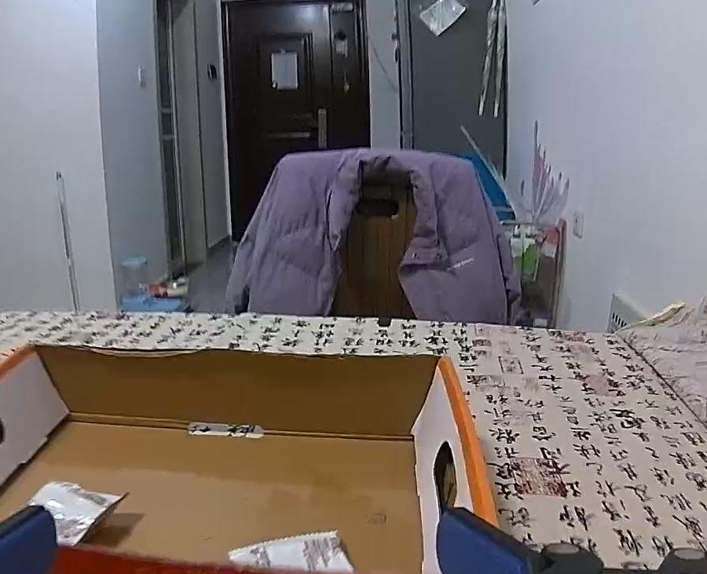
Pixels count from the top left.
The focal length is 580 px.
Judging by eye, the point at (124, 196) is 2.9 metres from the camera.
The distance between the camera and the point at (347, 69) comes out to 4.6 metres.
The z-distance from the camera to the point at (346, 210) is 1.2 metres.
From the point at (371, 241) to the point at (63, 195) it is 2.1 metres.
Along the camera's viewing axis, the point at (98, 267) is 2.8 metres out.
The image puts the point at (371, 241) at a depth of 1.2 metres.
